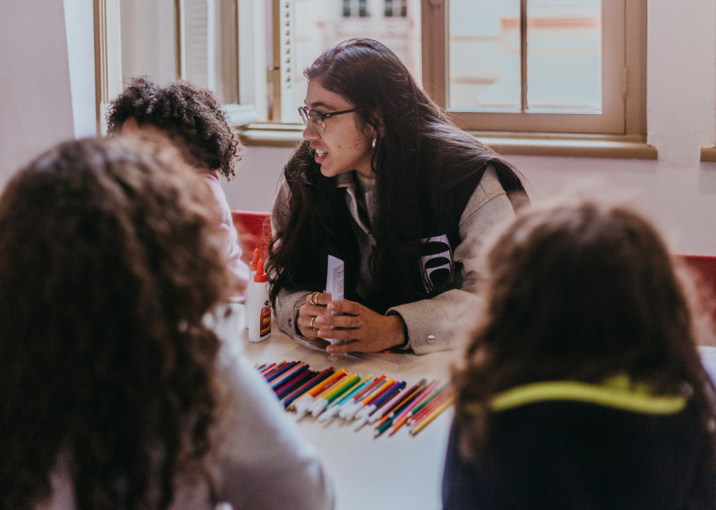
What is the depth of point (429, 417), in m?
1.054
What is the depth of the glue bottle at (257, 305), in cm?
145.5
